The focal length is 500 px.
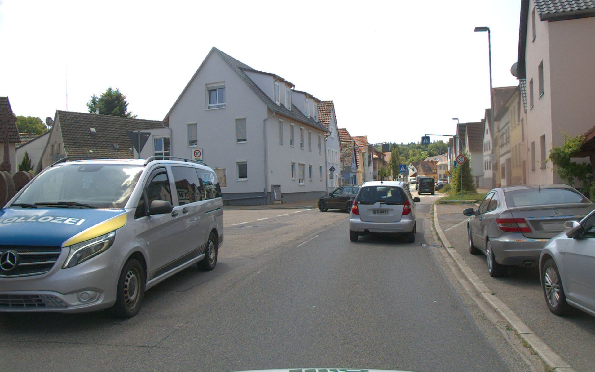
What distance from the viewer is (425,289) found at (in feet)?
24.1

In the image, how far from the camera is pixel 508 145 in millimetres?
43196

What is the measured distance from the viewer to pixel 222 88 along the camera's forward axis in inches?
1491

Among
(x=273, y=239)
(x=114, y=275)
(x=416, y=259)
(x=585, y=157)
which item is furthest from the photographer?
(x=585, y=157)

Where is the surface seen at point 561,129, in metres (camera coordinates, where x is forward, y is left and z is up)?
(17.79, -9.21, 1.80)

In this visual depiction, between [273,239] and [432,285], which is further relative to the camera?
[273,239]

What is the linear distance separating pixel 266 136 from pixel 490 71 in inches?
673

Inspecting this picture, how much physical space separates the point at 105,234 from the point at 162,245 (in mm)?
940

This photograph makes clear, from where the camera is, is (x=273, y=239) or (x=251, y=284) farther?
(x=273, y=239)

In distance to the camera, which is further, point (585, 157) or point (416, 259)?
point (585, 157)

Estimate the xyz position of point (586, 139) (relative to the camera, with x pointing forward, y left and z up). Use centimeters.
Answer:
(1567, -889, 129)

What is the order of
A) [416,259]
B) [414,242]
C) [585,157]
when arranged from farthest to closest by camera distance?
1. [585,157]
2. [414,242]
3. [416,259]

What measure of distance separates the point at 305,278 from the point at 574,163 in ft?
43.8

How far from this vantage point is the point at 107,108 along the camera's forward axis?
74113 mm

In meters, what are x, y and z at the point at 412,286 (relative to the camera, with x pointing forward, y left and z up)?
(7.59, -1.67, -1.49)

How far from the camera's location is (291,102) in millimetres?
41763

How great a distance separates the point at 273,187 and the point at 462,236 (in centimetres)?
2296

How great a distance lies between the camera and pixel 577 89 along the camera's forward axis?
17778 millimetres

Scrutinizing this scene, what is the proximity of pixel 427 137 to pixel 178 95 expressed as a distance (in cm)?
2661

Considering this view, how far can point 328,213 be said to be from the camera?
27213mm

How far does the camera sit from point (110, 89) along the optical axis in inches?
2977

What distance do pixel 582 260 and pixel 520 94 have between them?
31045 millimetres

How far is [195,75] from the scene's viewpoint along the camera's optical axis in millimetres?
38304
